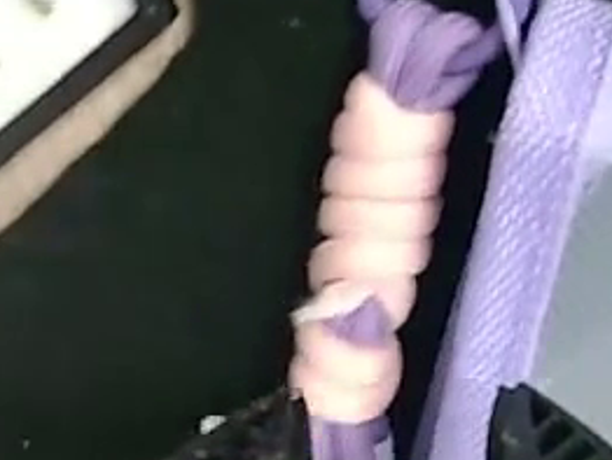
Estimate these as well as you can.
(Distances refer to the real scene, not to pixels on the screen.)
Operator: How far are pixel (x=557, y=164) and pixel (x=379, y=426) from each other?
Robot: around 5cm
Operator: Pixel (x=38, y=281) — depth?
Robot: around 16cm
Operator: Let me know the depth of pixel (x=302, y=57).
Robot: around 14cm
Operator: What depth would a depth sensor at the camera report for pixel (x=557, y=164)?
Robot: around 13cm
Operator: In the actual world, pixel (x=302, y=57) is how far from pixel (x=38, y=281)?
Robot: around 5cm
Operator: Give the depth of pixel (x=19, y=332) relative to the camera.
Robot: around 17cm
